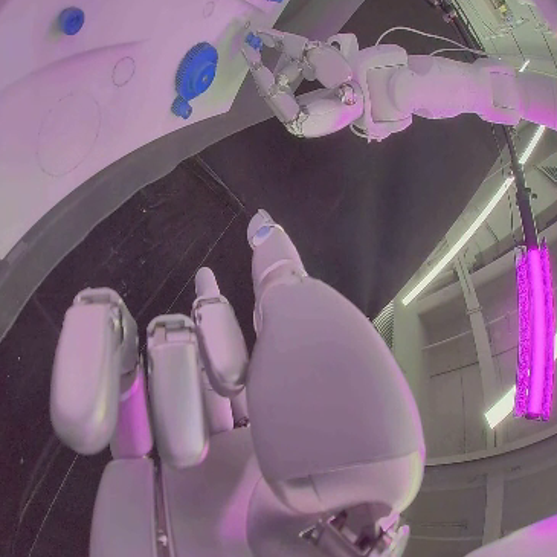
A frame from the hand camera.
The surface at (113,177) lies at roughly 19.4 cm from the camera.
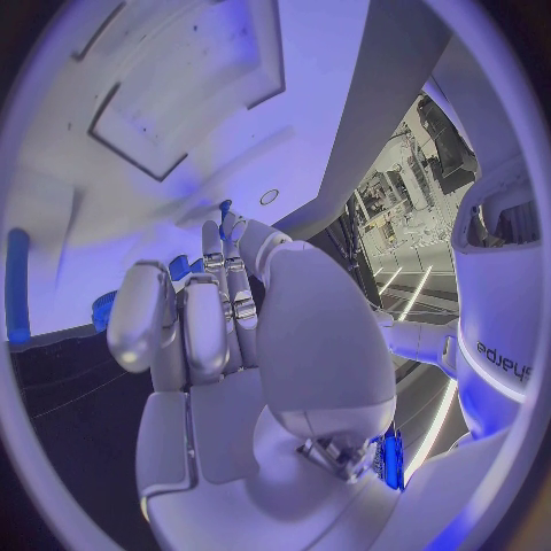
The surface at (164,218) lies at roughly 10.0 cm from the camera.
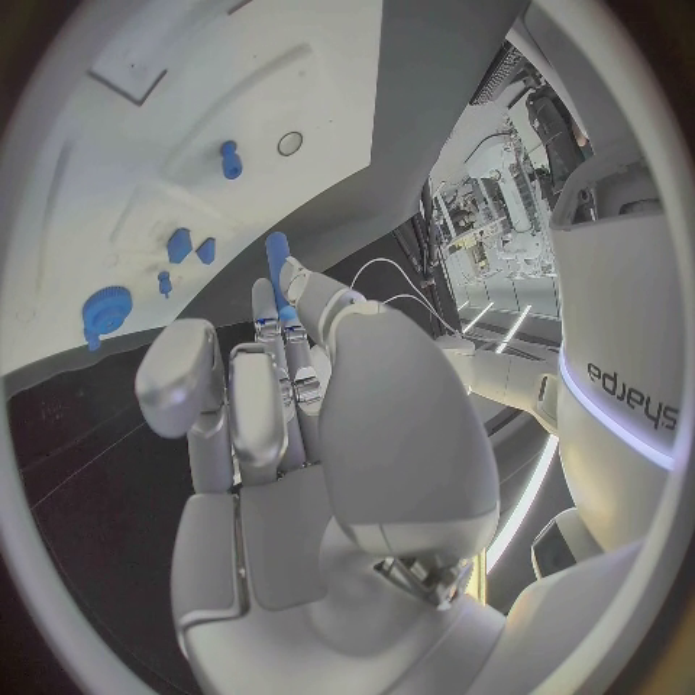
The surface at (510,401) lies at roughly 31.2 cm from the camera.
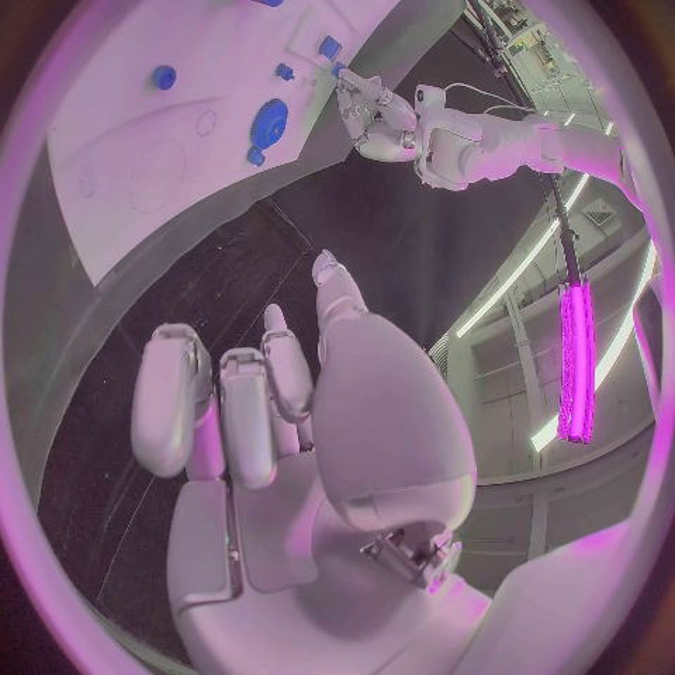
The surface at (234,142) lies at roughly 16.8 cm from the camera.
